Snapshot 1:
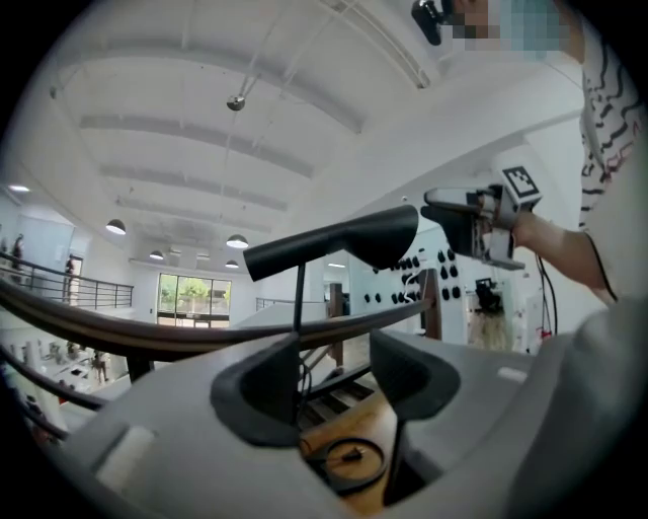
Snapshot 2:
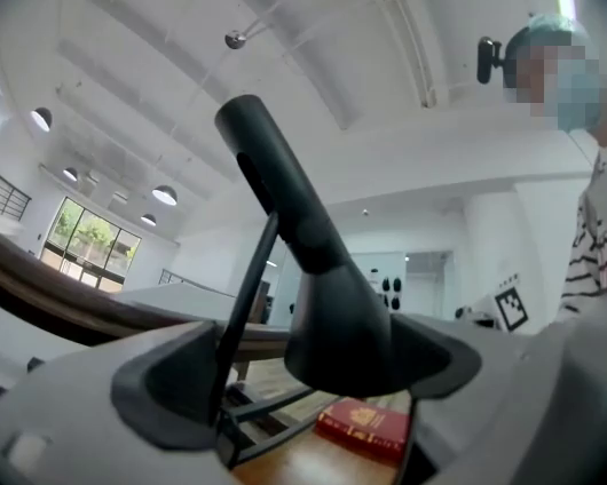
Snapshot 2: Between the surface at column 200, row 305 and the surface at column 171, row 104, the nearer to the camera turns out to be the surface at column 200, row 305.
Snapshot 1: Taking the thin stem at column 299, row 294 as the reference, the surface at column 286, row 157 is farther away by two hundred sixty-five centimetres.
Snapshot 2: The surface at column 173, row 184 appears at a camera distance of four hundred thirty-three centimetres.
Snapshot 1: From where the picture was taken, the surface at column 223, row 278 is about five hundred sixty-eight centimetres away.
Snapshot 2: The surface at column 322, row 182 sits two hundred twenty-two centimetres from the camera.
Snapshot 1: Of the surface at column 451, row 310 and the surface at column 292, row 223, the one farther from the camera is the surface at column 292, row 223.
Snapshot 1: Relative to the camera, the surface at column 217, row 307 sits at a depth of five hundred fifty-one centimetres.
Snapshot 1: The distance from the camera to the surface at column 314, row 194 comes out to three hundred twenty-two centimetres.
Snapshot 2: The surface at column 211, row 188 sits four hundred fifty-five centimetres from the camera.
